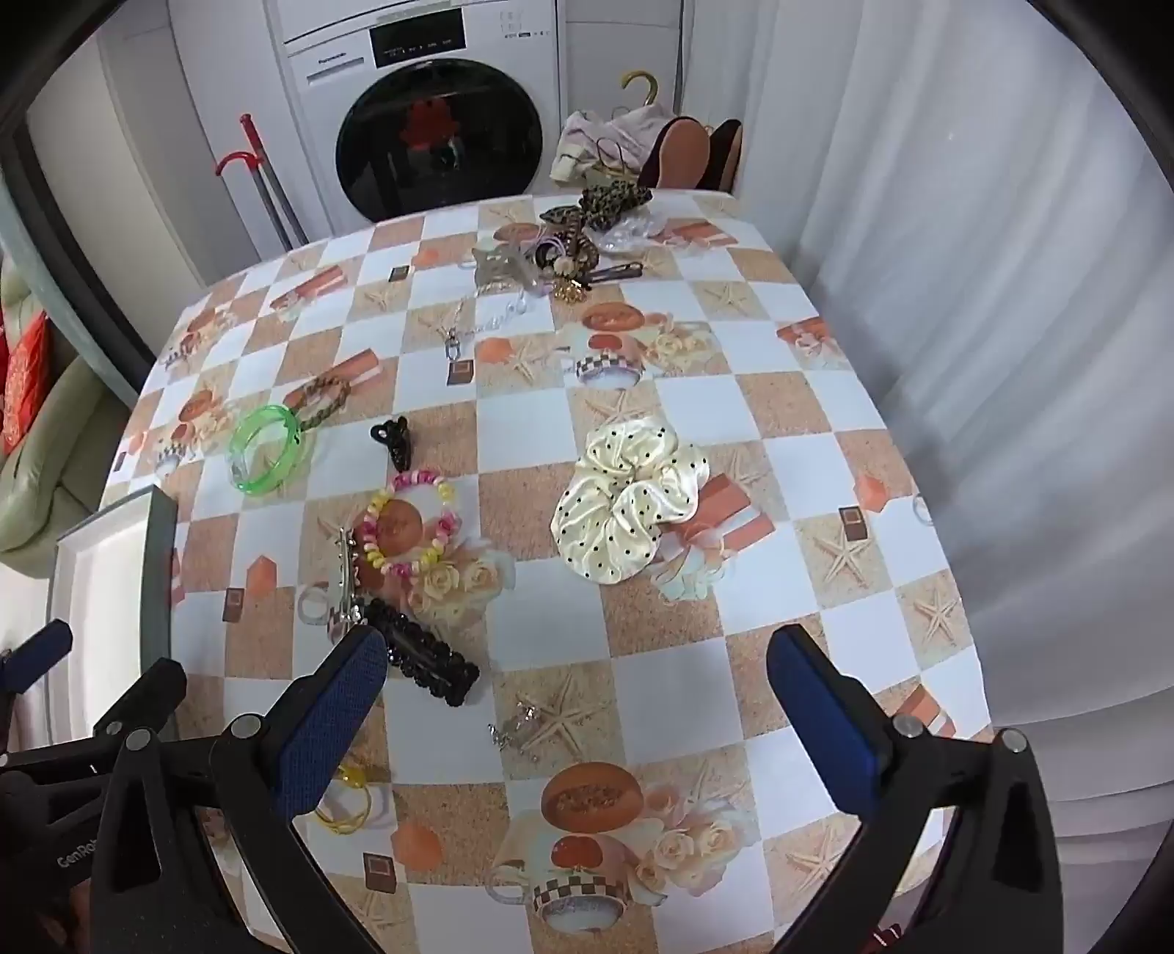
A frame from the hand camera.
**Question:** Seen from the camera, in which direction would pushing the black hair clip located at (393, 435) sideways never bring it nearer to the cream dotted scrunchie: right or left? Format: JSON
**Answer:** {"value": "left"}

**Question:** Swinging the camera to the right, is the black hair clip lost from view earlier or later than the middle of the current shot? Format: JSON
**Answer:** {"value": "earlier"}

